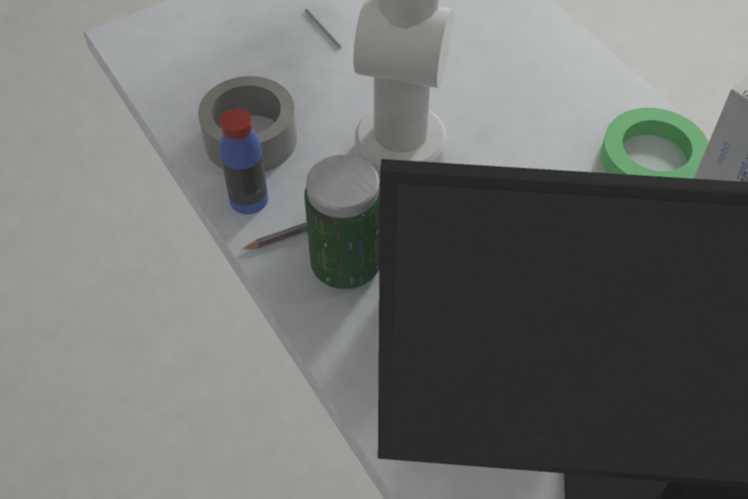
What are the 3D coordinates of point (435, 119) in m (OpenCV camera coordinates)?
(0.069, -0.144, 1.046)

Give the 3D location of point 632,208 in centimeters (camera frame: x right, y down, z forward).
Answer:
(12.6, -2.0, 46.1)

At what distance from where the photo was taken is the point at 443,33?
2.914 ft

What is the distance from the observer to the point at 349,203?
2.795 feet

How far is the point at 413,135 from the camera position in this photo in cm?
100.0

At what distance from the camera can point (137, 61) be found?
3.780ft

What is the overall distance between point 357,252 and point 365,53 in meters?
0.191

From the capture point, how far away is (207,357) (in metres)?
1.984

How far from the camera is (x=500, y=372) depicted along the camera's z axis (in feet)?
1.971

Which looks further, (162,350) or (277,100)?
(162,350)

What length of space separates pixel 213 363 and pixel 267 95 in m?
1.023

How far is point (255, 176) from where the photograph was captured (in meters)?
0.969

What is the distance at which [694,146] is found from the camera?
103.8cm

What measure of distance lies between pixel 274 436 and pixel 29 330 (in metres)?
0.593

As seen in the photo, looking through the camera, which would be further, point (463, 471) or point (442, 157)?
point (442, 157)

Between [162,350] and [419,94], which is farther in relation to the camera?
[162,350]

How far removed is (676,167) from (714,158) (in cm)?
15.5
